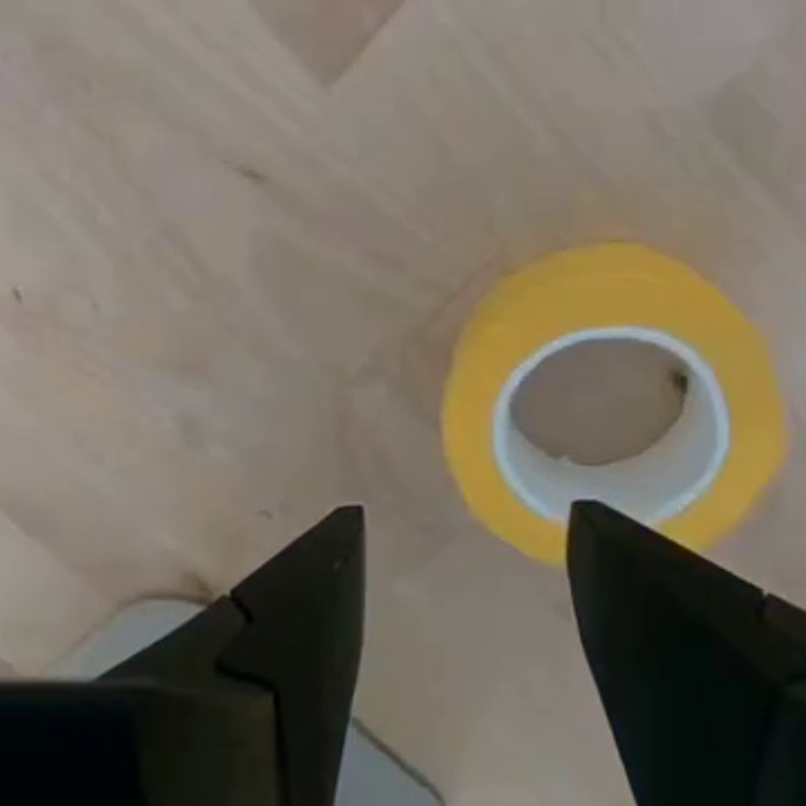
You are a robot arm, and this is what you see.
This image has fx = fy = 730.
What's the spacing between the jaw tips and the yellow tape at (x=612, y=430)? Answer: 6.8cm
